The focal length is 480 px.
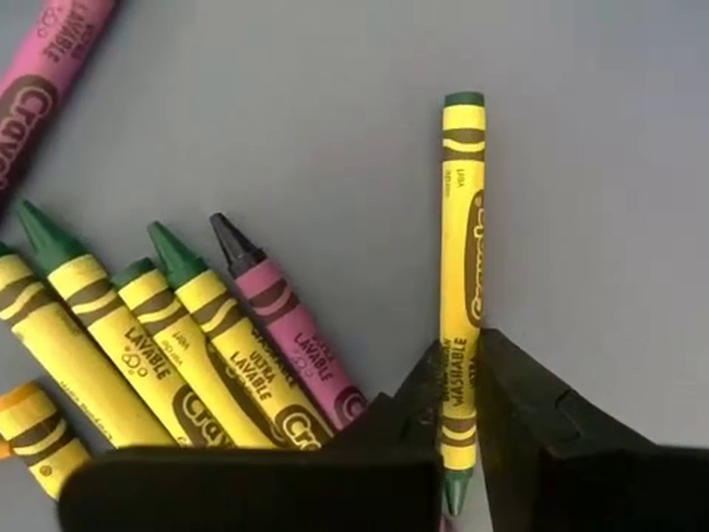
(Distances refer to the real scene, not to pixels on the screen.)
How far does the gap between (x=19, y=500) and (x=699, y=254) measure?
0.156m

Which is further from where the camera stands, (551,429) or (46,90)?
(46,90)

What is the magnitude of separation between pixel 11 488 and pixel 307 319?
2.67 inches

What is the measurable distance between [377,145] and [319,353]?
0.144 feet

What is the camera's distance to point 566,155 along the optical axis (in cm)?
10.2

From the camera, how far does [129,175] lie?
0.096 m

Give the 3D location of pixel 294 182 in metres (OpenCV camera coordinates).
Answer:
(-0.012, -0.017, 0.098)

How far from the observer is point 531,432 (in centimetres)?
5.9

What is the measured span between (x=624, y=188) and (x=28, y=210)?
0.121 metres

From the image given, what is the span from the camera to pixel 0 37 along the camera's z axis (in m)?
0.093

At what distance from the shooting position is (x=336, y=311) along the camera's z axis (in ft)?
0.332

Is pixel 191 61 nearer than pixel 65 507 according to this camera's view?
No

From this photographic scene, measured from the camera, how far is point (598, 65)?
3.96 inches

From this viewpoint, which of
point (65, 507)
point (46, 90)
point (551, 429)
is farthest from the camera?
point (46, 90)

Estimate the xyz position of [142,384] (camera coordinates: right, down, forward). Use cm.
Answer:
(-4.0, 2.3, 9.3)

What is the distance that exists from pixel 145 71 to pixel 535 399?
0.091m

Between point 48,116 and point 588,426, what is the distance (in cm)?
10.5

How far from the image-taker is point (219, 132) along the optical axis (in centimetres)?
9.7

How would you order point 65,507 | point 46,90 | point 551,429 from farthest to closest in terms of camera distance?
point 46,90, point 551,429, point 65,507

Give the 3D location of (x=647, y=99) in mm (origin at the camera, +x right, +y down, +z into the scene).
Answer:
(66, -37, 102)

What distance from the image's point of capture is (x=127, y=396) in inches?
3.73

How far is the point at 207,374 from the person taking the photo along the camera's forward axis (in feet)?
0.311

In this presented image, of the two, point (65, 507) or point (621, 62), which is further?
point (621, 62)
